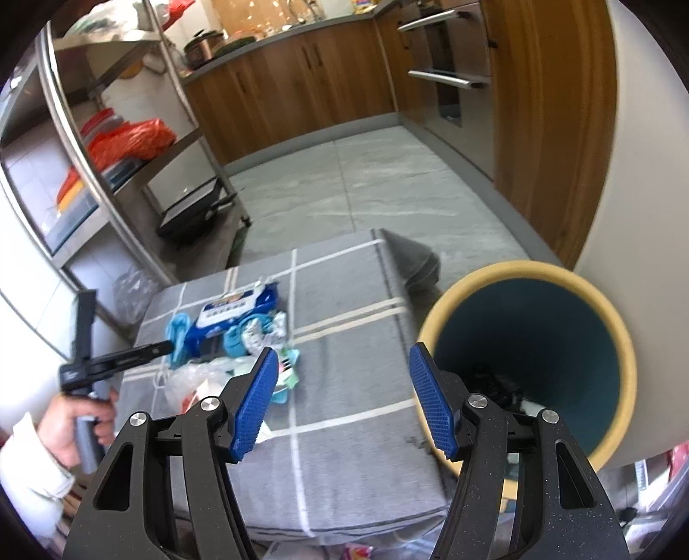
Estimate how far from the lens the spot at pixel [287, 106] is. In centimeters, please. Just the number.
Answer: 128.0
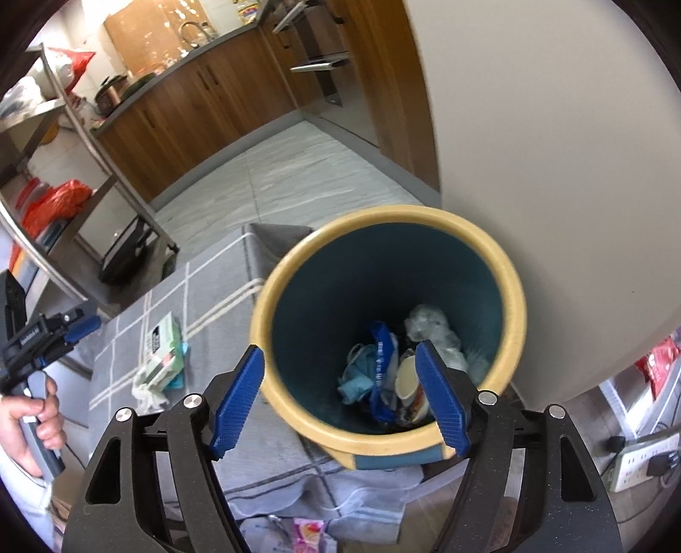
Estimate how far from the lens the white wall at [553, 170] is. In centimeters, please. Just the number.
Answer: 13.1
